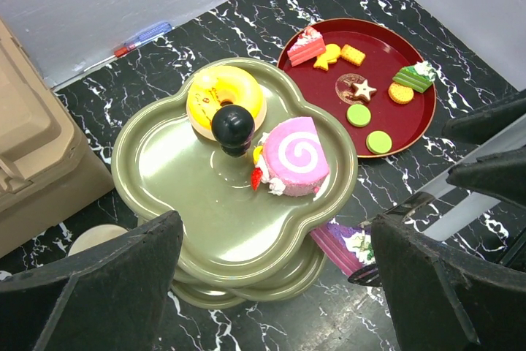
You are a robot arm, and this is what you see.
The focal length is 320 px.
If the yellow doughnut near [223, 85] switched sides relative to the gripper, would it end up on the camera's left? Format: JSON
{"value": "no"}
Were the yellow doughnut moved across to the gripper's other side, would it appear left of the gripper in the image? Format: JSON
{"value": "no"}
Which way should the camera pan to bring the tan toolbox near [44, 177] to the centre of the view, right or left? Format: JSON
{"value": "left"}
